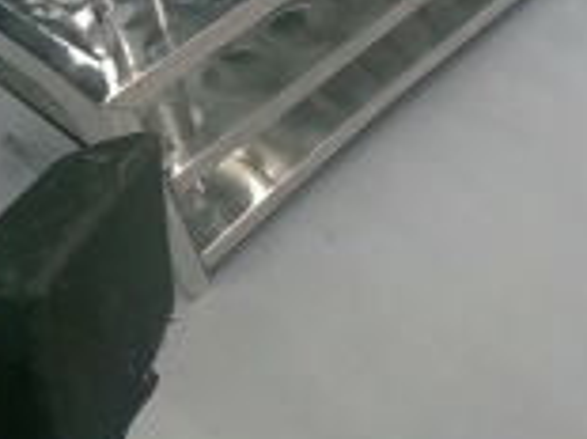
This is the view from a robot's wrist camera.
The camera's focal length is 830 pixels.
From where this photo was taken, how far away is the spot at <460, 20> (mm)? Roughly is fine. Just the number.
256
If you measured straight from the spot at <232, 244> to the spot at <395, 28> with a ruler, what would you get (mm)? Roughly is fine. Just the number.
81
Relative to the camera, is the spot at <229, 376> nearer than the spot at <494, 70>? (Y/N)
Y
